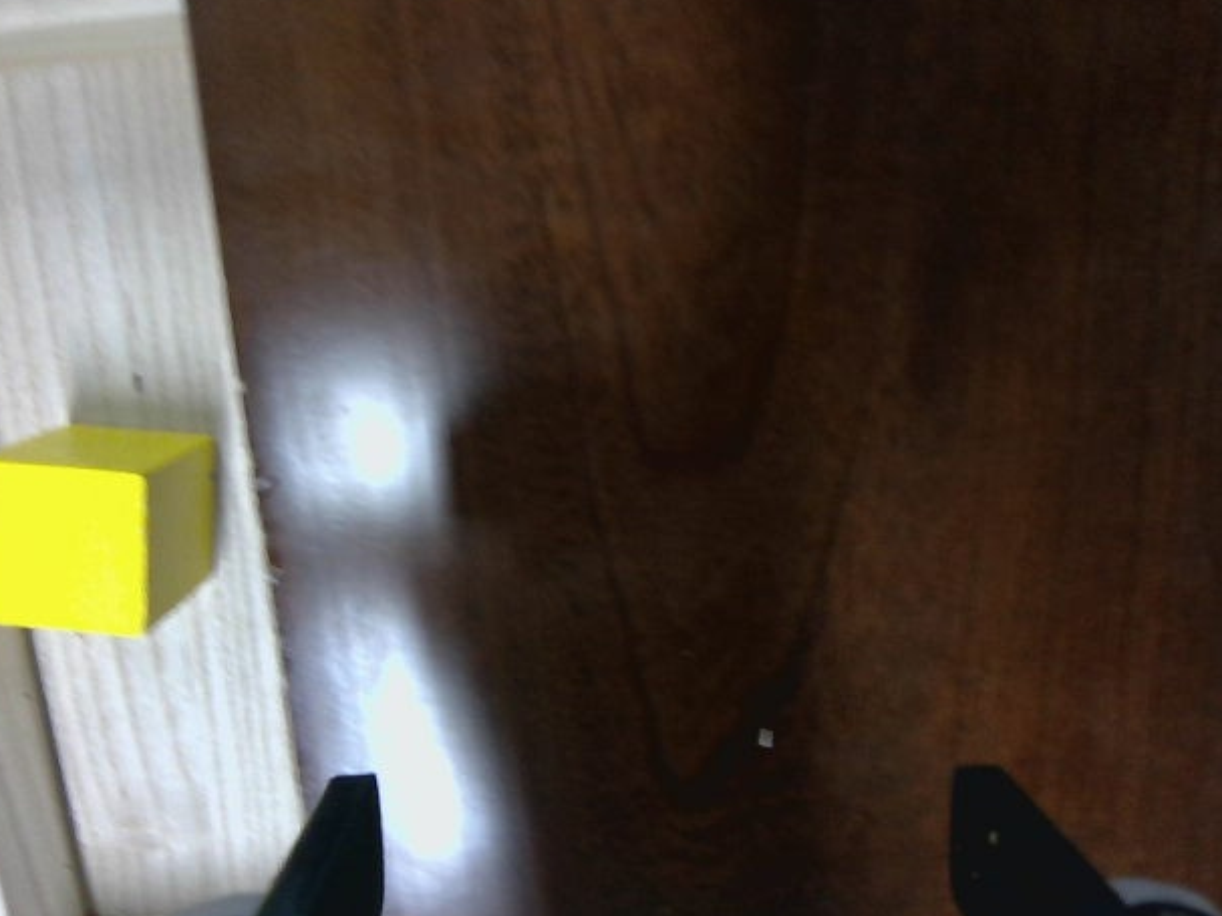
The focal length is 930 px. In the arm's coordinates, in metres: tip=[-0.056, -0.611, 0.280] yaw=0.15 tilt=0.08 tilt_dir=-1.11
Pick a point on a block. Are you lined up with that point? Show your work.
Block: pixel (91, 514)
Going straight down, the gripper lands at: (632, 632)
Gap right in the picture ≈ -0.151 m
Gap up in the picture ≈ 0.024 m
Picture right, in the arm's axes = (cos(yaw), sin(yaw)) = (cos(0.15), sin(0.15)) = (0.989, 0.149)
Picture up, in the arm's axes = (-sin(yaw), cos(yaw)) = (-0.149, 0.989)
Move = gap right * picture right + gap up * picture up = -0.151 * (0.989, 0.149) + 0.024 * (-0.149, 0.989) = (-0.153, 0.001) m
Target = tip + move = (-0.056, -0.611) + (-0.153, 0.001) = (-0.209, -0.610) m
Distance to move = sqrt((-0.153)^2 + 0.001^2) = 0.153 m
Lined up (within 0.02 m)? 0.153 >= 0.02, so no
